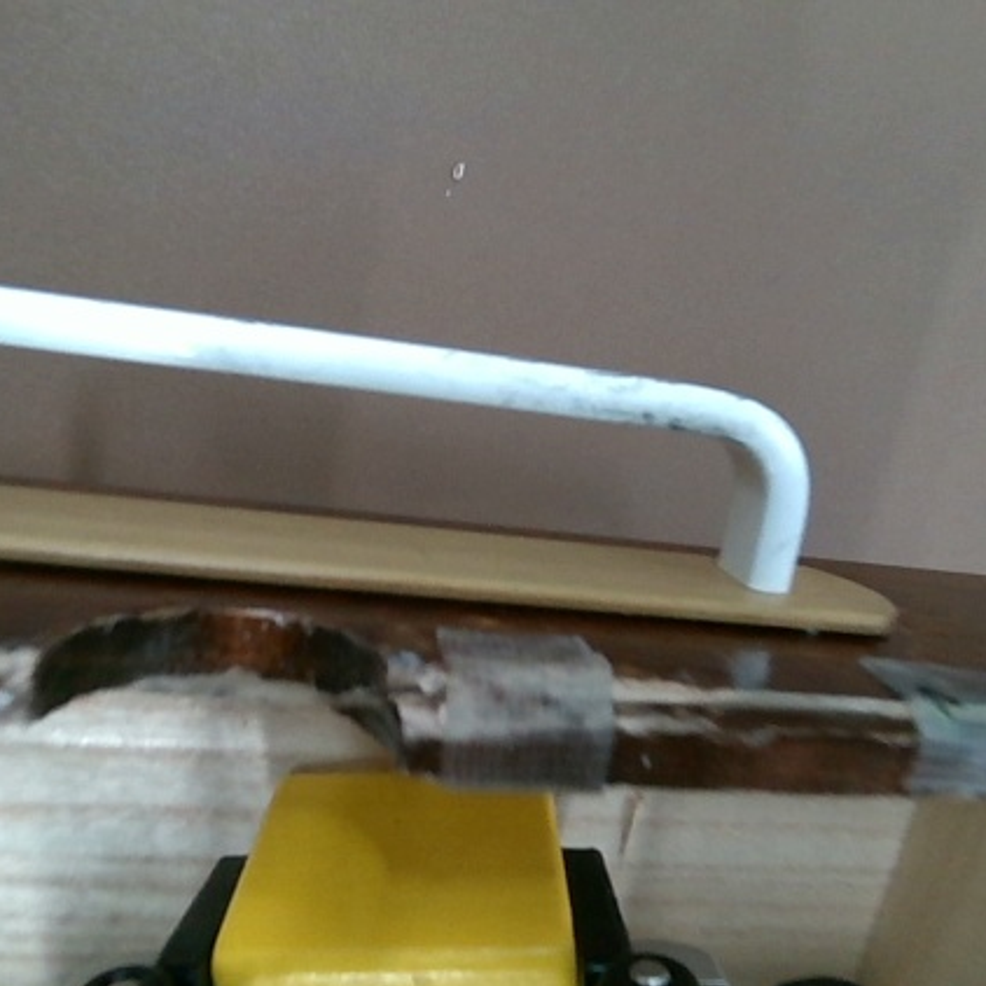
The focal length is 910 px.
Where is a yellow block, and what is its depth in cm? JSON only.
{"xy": [398, 956], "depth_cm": 11.8}
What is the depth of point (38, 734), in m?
0.16
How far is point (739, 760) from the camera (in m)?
0.10
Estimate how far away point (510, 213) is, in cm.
25.8
